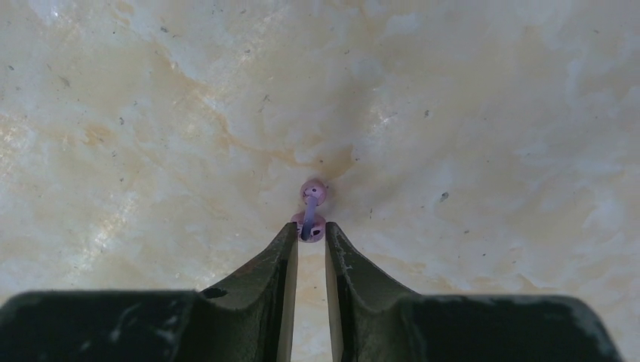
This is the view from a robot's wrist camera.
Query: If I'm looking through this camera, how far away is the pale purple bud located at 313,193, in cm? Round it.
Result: 16 centimeters.
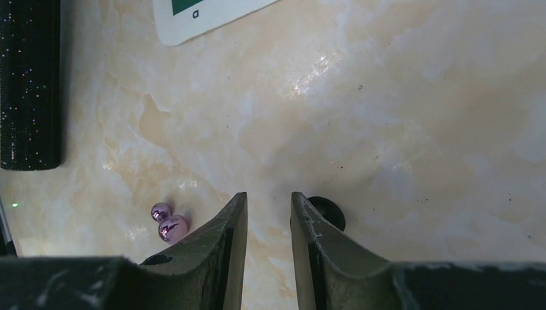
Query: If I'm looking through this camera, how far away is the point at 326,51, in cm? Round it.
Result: 15 centimeters.
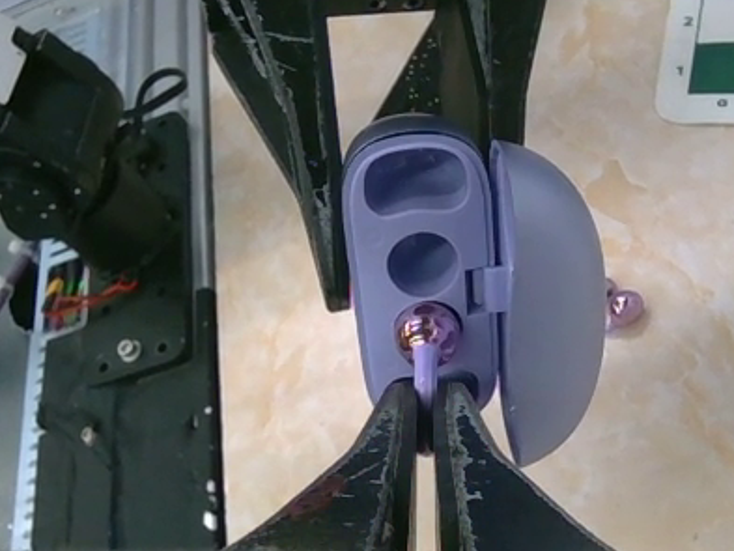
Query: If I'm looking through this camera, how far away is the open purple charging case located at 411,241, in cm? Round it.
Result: 15 centimeters.
